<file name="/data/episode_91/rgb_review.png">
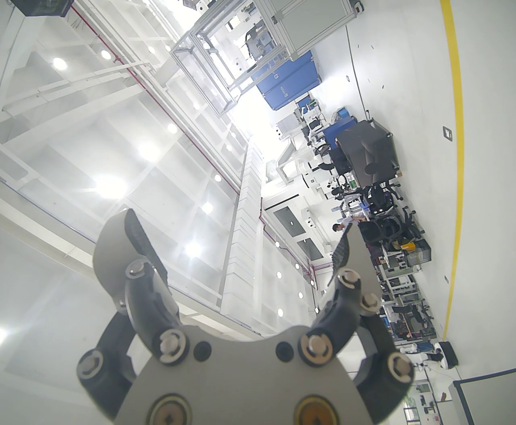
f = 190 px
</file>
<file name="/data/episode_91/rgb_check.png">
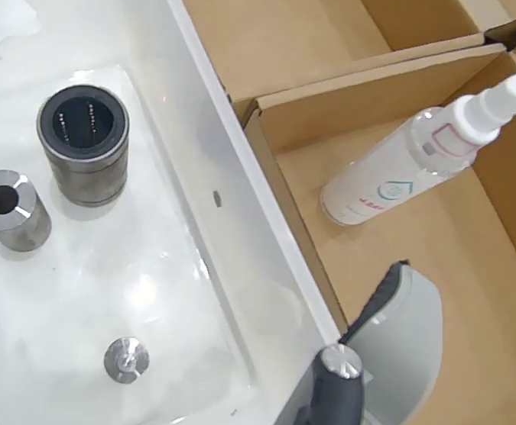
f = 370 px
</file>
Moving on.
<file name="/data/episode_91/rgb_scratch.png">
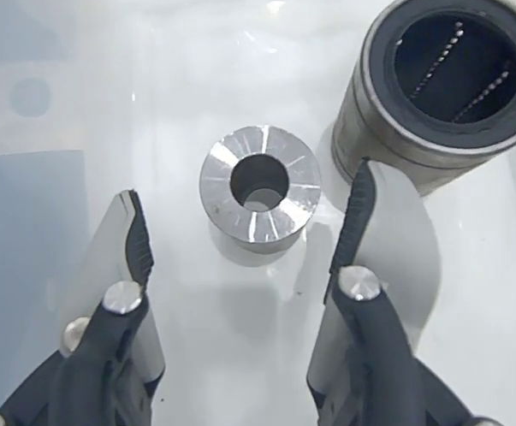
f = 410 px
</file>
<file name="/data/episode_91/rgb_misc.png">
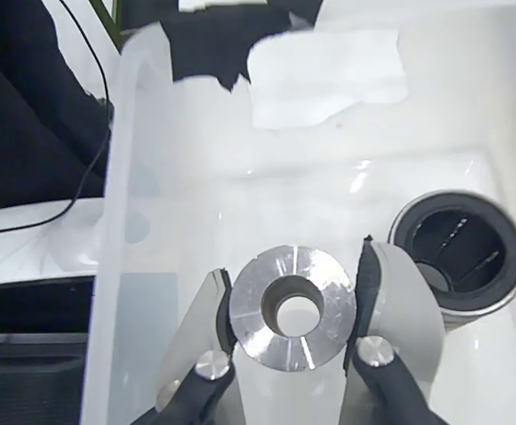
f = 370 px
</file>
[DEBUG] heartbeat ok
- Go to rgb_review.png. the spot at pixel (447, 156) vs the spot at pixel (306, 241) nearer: the spot at pixel (447, 156)
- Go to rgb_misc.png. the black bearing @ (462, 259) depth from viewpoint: 0.15 m
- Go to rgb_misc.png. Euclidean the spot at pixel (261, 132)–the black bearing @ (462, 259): 0.13 m
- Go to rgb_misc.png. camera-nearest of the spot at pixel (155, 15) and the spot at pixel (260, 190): the spot at pixel (260, 190)
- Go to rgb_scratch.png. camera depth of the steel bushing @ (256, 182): 0.15 m
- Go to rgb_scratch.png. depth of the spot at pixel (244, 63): 0.19 m
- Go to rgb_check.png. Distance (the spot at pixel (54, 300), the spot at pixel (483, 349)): 0.32 m
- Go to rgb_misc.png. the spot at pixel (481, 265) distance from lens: 0.14 m
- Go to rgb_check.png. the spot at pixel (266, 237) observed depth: 0.19 m
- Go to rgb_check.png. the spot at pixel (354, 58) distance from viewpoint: 0.36 m
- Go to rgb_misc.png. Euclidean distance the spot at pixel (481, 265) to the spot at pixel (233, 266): 0.14 m
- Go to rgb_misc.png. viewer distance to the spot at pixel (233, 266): 0.22 m
